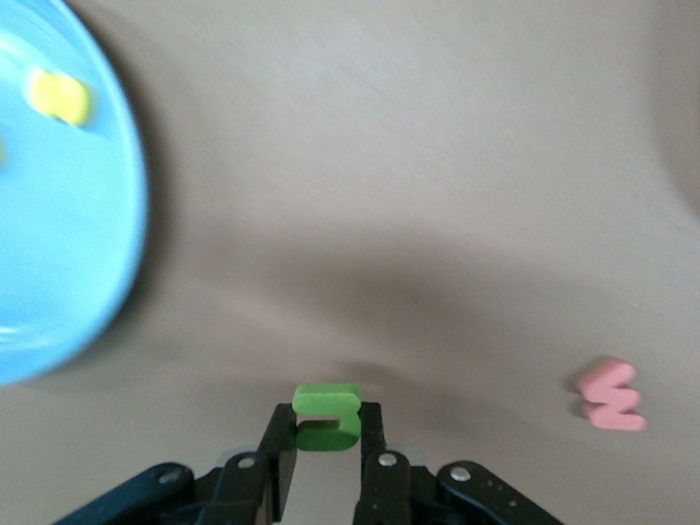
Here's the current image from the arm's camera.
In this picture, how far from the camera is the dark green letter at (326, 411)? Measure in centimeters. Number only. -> 14.4
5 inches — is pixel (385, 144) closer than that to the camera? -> No
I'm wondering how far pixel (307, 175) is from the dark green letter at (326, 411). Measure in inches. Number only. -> 4.1
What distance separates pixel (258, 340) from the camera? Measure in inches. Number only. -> 8.3
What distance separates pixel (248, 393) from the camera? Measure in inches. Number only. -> 8.6
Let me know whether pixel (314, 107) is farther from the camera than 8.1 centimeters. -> Yes
